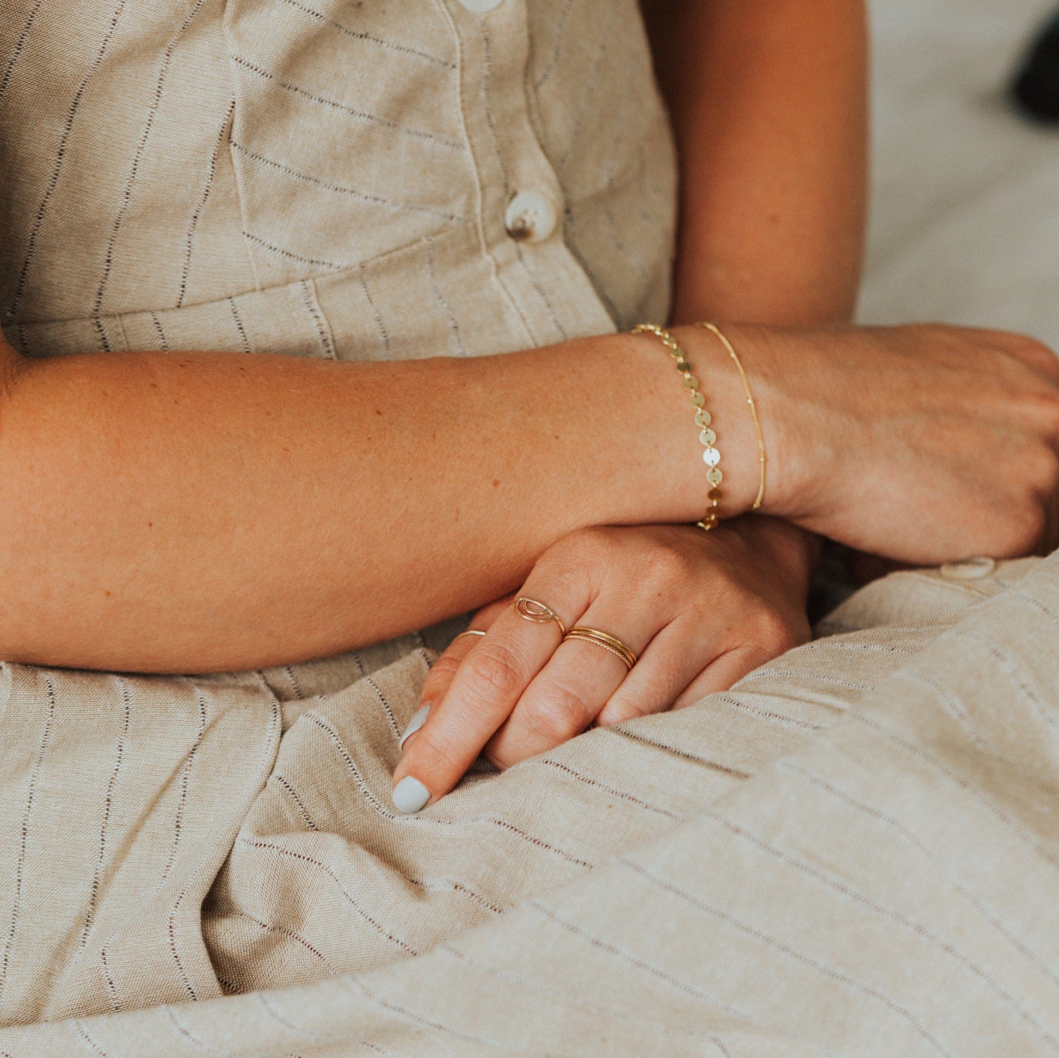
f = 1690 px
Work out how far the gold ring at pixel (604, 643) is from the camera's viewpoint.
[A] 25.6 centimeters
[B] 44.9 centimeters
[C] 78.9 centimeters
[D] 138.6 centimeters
B

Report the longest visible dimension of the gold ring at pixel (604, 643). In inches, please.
0.7 inches

